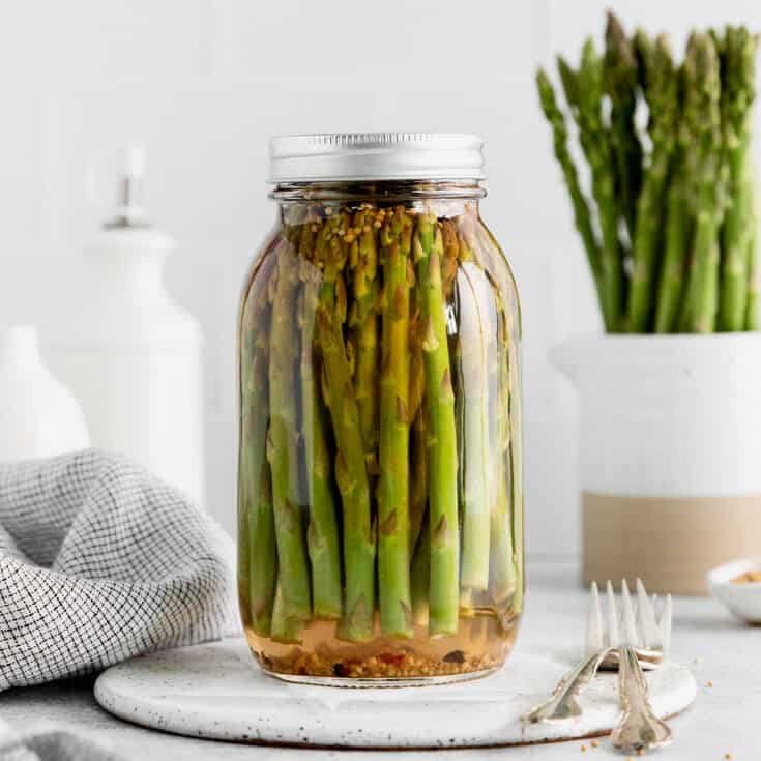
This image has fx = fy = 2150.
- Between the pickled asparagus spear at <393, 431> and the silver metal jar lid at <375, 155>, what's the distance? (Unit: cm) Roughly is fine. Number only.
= 9
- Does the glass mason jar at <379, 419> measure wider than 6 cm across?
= yes
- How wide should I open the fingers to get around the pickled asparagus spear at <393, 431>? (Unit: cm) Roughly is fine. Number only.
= 1
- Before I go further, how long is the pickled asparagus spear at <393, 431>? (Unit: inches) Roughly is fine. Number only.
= 5
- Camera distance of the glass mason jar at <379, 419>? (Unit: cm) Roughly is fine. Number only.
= 69
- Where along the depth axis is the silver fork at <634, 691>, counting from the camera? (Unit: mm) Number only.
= 681
